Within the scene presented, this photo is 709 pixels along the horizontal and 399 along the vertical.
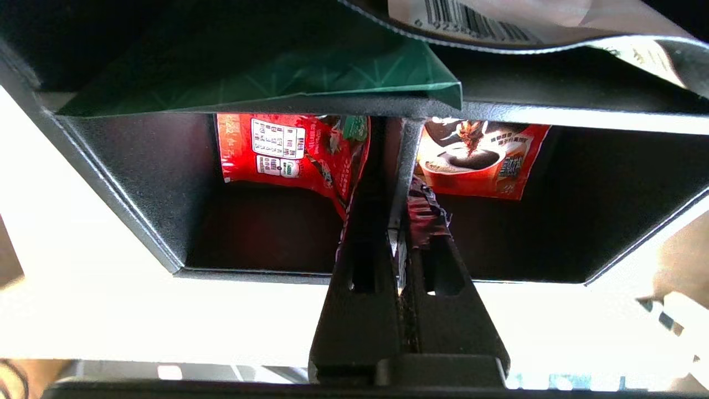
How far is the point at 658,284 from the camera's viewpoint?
721 mm

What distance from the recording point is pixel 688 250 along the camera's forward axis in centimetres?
70.4

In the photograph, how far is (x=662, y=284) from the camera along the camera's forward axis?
0.72 m

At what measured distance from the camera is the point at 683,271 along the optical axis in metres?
0.71

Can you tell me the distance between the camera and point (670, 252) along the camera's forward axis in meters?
0.70
